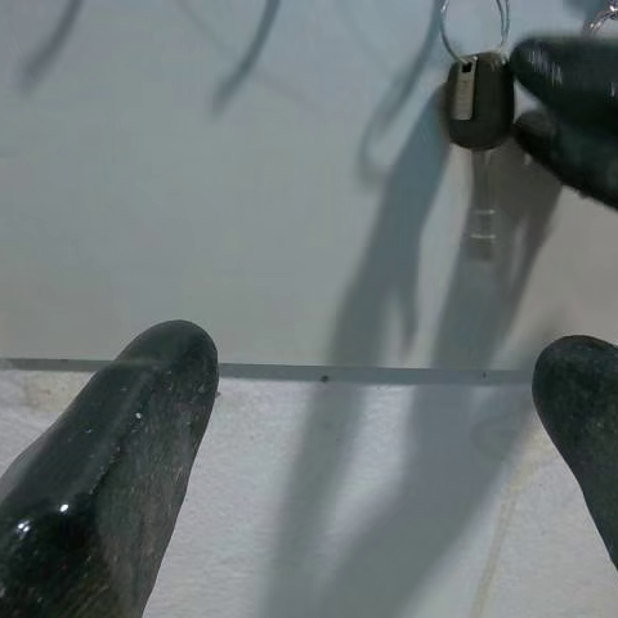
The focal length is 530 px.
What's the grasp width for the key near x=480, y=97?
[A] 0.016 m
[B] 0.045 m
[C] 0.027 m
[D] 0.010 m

[C] 0.027 m

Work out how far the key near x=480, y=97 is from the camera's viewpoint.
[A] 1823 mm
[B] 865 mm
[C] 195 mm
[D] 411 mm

[C] 195 mm

